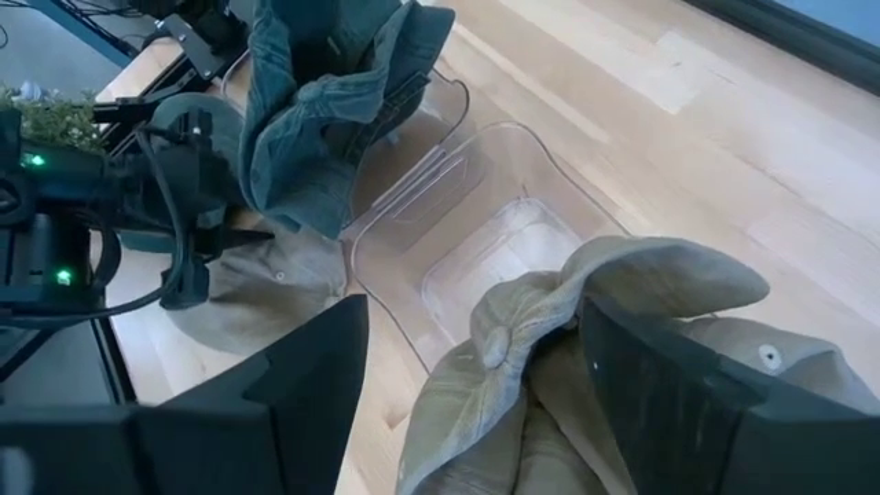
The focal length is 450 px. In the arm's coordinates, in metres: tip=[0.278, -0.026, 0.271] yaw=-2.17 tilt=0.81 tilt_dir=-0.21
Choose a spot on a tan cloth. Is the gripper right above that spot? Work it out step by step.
Tan cloth: at (509, 433)
Spot straight below the gripper: (565, 377)
Offset right in the picture ≈ -0.030 m
Offset up in the picture ≈ -0.028 m
Picture right, in the arm's axes = (cos(yaw), sin(yaw)) = (cos(-2.17), sin(-2.17)) = (-0.564, -0.826)
Picture up, in the arm's axes = (-sin(yaw), cos(yaw)) = (0.826, -0.564)
Move = offset right * picture right + offset up * picture up = -0.030 * (-0.564, -0.826) + (-0.028) * (0.826, -0.564) = (-0.006, 0.041) m
Target = tip + move = (0.278, -0.026) + (-0.006, 0.041) = (0.272, 0.015) m
Distance to move = sqrt((-0.006)^2 + 0.041^2) = 0.041 m
Lined up (within 0.02 m)? 0.041 >= 0.02, so no
